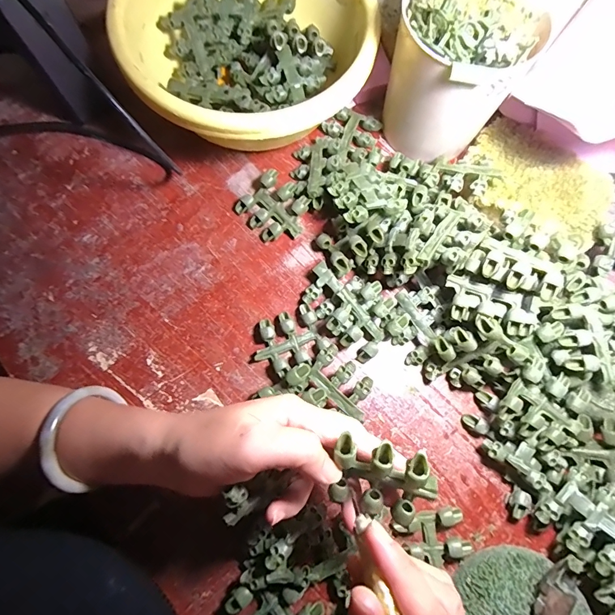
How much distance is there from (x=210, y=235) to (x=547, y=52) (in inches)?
12.23

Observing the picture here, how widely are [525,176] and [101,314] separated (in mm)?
404

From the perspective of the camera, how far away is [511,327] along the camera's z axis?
0.948ft

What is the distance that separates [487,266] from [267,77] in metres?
0.264

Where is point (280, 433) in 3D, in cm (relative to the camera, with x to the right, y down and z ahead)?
(-1.5, 7.0, 20.8)

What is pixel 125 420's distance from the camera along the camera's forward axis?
0.244m

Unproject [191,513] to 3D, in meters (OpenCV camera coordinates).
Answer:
(-0.093, 0.165, 0.301)

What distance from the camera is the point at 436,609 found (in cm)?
17.4

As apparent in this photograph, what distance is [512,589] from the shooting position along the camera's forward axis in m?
0.274

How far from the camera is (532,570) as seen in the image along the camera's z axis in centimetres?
27.9

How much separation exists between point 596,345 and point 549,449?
0.288 ft

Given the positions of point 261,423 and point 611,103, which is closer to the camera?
point 261,423

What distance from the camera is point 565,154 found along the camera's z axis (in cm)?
35.0

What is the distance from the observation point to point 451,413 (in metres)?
0.328

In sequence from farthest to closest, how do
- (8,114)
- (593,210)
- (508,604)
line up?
(8,114), (593,210), (508,604)

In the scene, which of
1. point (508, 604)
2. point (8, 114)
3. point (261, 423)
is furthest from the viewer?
point (8, 114)

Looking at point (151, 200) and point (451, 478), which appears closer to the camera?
point (451, 478)

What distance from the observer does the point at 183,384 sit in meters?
0.323

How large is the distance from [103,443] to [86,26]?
0.476m

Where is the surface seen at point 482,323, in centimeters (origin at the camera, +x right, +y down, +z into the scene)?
(13.2, 1.2, 28.4)

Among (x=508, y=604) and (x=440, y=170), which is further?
(x=440, y=170)

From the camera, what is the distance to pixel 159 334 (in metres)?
0.335

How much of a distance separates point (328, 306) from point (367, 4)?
0.875 feet
